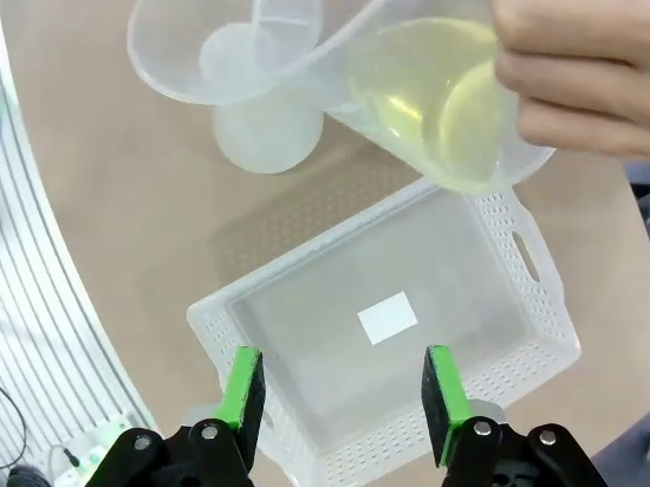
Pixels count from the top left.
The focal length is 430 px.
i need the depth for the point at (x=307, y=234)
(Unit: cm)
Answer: roughly 41.2 centimeters
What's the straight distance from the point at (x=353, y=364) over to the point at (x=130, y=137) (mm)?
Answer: roughly 329 millimeters
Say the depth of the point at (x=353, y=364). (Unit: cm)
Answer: roughly 41.3 centimeters
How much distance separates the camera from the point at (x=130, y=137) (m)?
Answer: roughly 0.411 meters
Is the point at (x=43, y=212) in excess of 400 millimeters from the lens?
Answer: yes
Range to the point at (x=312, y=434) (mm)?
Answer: roughly 414 millimeters
